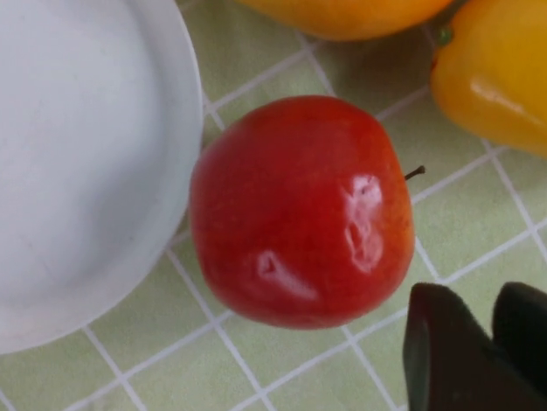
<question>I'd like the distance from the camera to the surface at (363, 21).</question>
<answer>It's roughly 179 mm from the lens.</answer>
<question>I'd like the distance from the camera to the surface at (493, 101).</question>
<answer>It's roughly 186 mm from the lens.</answer>
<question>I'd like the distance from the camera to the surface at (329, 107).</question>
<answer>It's roughly 162 mm from the lens.</answer>
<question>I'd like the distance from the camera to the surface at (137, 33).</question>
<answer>It's roughly 215 mm from the lens.</answer>
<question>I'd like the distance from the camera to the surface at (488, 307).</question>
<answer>It's roughly 239 mm from the lens.</answer>
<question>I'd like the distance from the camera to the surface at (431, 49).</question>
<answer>It's roughly 225 mm from the lens.</answer>
